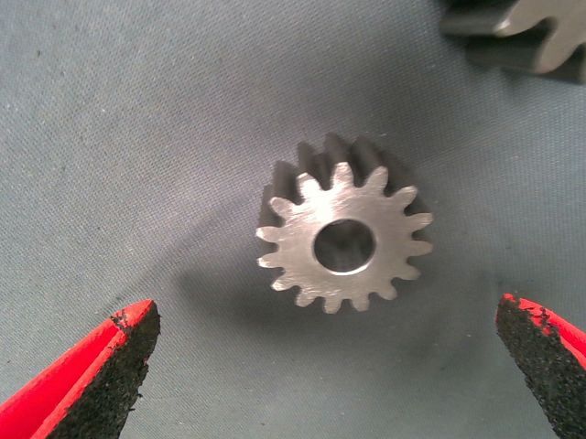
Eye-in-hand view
How far back from pixel (x=516, y=35) is pixel (x=569, y=211) along the optical axis?
a. 41 mm b. 17 mm c. 26 mm
Answer: a. 41 mm
What distance separates pixel (x=568, y=239) from the camera?
a. 111 mm b. 383 mm c. 206 mm
Answer: a. 111 mm
What's the camera depth reading for pixel (x=541, y=61)?
a. 61 mm b. 31 mm
Answer: a. 61 mm
